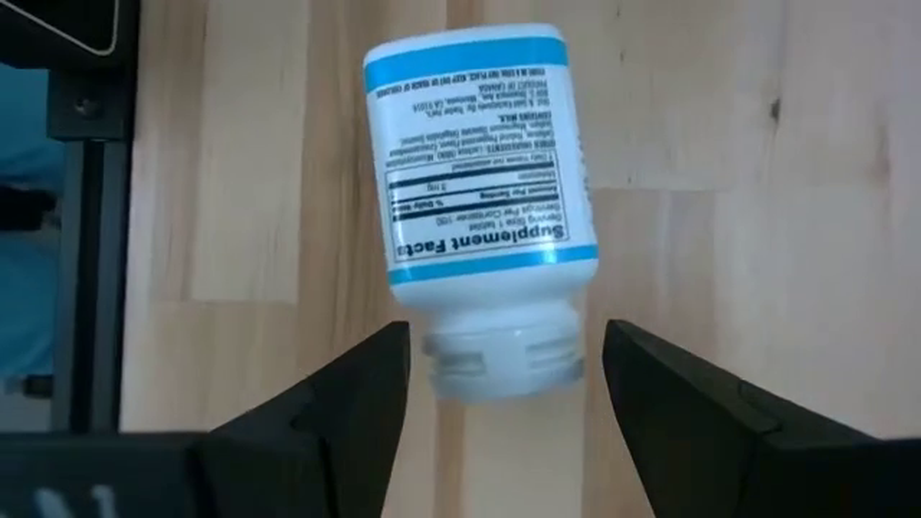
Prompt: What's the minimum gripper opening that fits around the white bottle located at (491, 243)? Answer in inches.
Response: I'd say 1.8 inches.

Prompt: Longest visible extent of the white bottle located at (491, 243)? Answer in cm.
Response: 7.9 centimetres end to end.

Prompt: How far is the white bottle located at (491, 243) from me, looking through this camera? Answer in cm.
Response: The depth is 9.7 centimetres.

